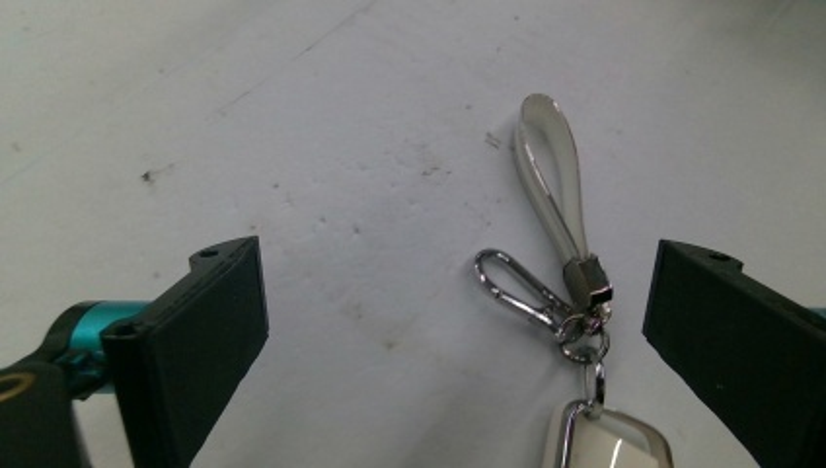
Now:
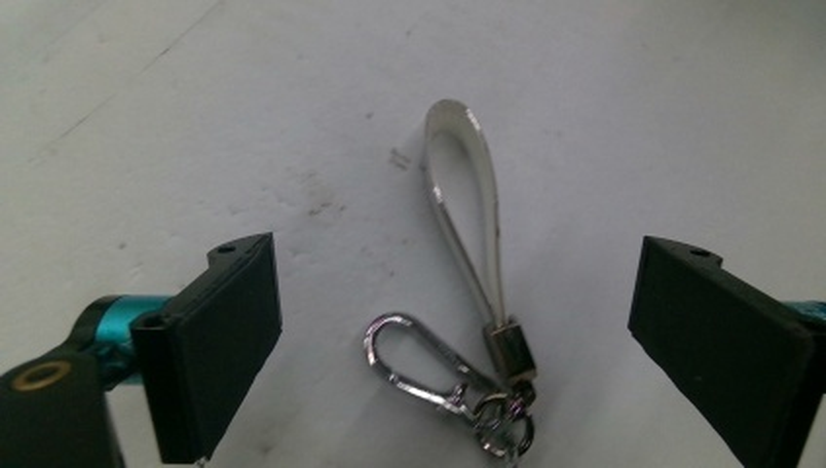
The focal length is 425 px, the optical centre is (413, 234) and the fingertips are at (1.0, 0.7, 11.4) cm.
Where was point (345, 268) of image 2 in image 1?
[452, 216]
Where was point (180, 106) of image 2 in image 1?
[320, 88]
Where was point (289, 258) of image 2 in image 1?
[407, 206]
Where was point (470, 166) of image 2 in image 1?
[549, 149]
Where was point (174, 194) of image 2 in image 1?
[316, 151]
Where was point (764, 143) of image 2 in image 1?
[788, 152]
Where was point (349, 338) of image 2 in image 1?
[456, 268]
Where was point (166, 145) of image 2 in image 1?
[309, 116]
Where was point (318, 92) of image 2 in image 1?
[428, 87]
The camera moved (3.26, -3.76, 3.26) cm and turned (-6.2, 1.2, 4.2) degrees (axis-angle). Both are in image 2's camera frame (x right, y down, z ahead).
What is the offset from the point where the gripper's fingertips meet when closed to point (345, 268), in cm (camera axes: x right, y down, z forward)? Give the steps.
Same point in image 1: (452, 216)
Lens distortion: small
Corrected for the turn = (452, 216) rotated by (6.2, -1.2, -4.2) degrees = (440, 167)
Disparity in y = 167 - 268 = -101 px
Pixels from centre = 167 - 234 = -67 px
Depth = (focal length * move down - pixels from centre * move ahead) / disparity = (425 * (-3.76) - (-67) * 3.26) / (-101) = (-1598 - (-218.42)) / (-101) = -1379.58 / (-101) = 13.7 cm
Right of the camera = (x - centre x) * depth / focal length = (345 - 413) * 13.7 / 425 = -2.2 cm
Down from the camera = (y - centre y) * depth / focal length = (268 - 234) * 13.7 / 425 = 1.1 cm
Offset = (right, down, depth) - fingertips = (-2.2, 1.1, 13.7) - (1.0, 0.7, 11.4) = (-3.2, 0.4, 2.3) cm
Would the fingertips close on that exact spot? no
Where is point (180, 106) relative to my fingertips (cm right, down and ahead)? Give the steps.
Same point in image 1: (320, 88)
Lens distortion: small
Corrected for the turn = (320, 88) rotated by (6.2, -1.2, -4.2) degrees = (294, 42)
Disparity in x = 294 - 180 = 114 px
Pixels from centre = 294 - 413 = -119 px
Depth = (focal length * move right - pixels from centre * move ahead) / disparity = (425 * 3.26 - (-119) * 3.26) / 114 = (1385.5 - (-387.94)) / 114 = 1773.44 / 114 = 15.6 cm
Right of the camera = (x - centre x) * depth / focal length = (180 - 413) * 15.6 / 425 = -8.6 cm
Down from the camera = (y - centre y) * depth / focal length = (106 - 234) * 15.6 / 425 = -4.7 cm
Offset = (right, down, depth) - fingertips = (-8.6, -4.7, 15.6) - (1.0, 0.7, 11.4) = (-9.6, -5.4, 4.2) cm
Would the fingertips close on that exact spot? no
